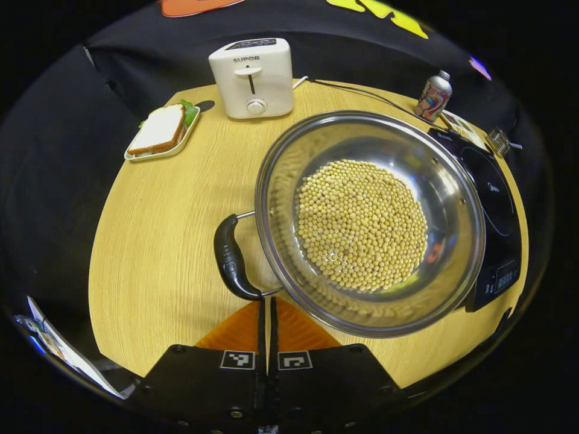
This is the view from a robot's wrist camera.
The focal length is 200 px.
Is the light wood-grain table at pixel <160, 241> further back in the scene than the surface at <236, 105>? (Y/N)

N.

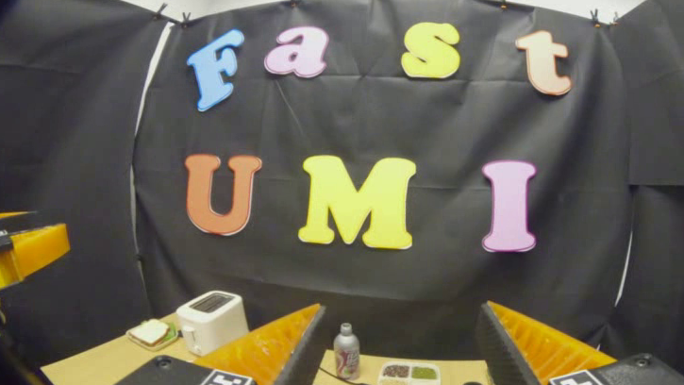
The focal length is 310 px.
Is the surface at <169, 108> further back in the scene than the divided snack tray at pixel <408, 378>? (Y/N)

Y.

